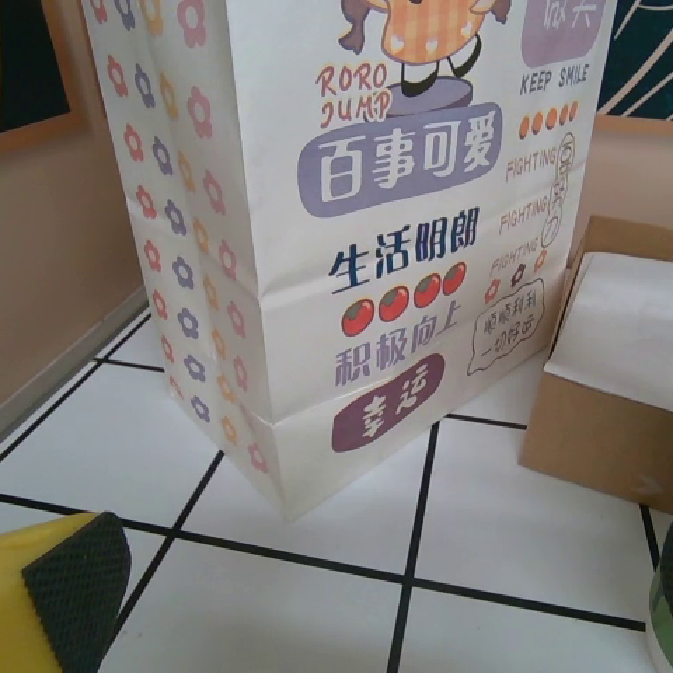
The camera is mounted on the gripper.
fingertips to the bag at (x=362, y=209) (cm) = 11.9
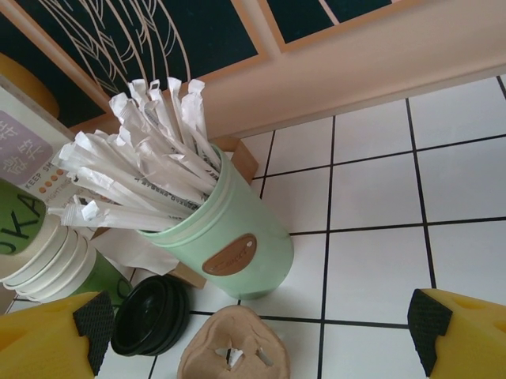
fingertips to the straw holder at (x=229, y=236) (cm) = 18.3
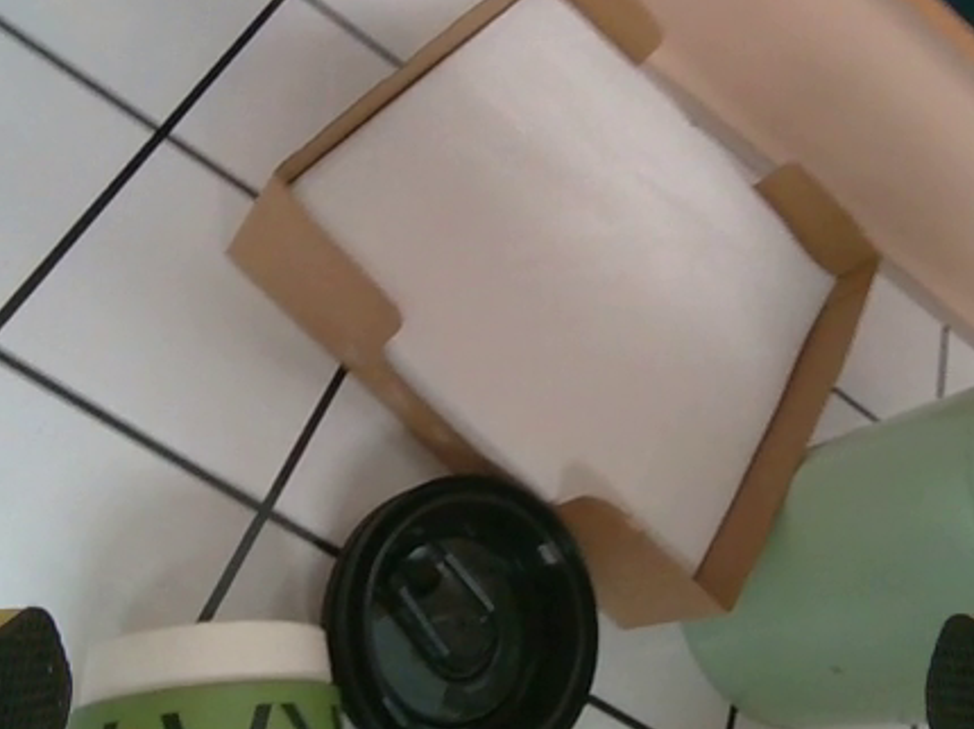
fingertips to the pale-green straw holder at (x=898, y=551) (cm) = 22.1
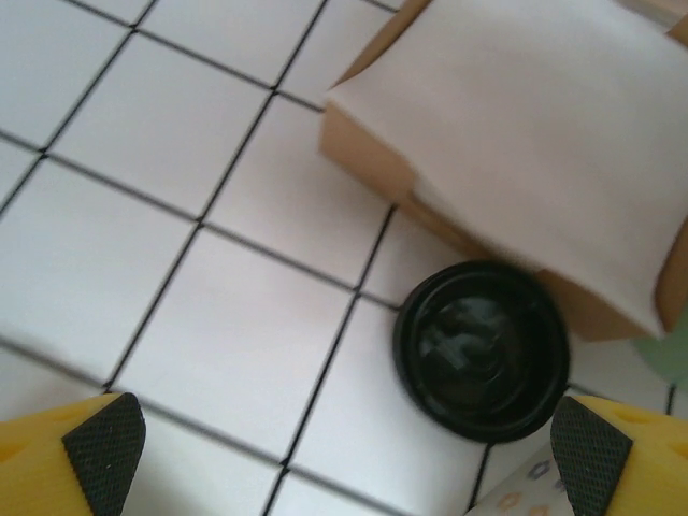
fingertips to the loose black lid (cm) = 15.3
